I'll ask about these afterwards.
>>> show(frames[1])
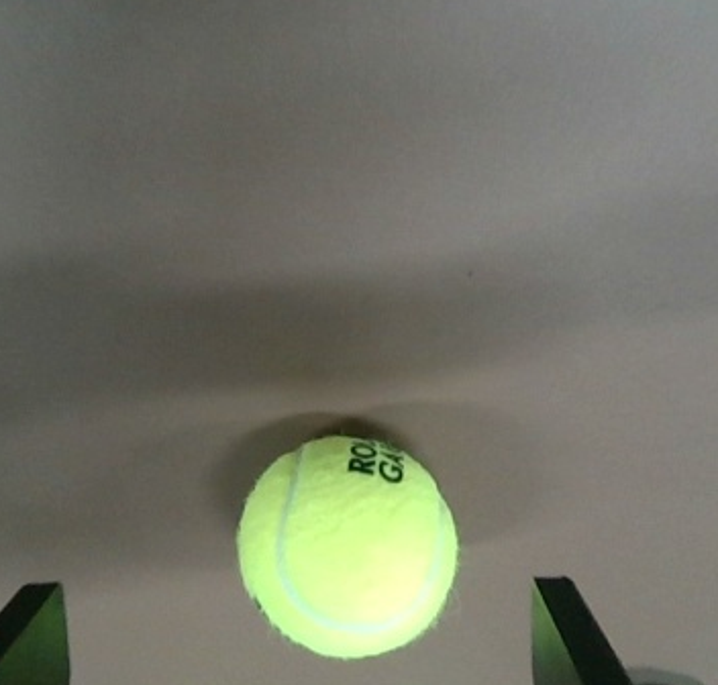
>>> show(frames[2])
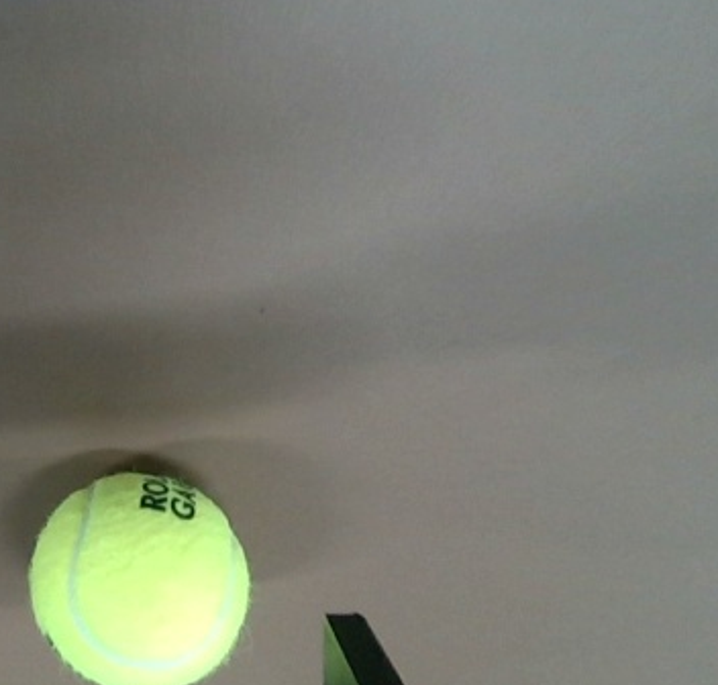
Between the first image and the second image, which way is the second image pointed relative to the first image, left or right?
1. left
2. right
2
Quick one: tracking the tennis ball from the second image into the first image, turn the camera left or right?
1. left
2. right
2
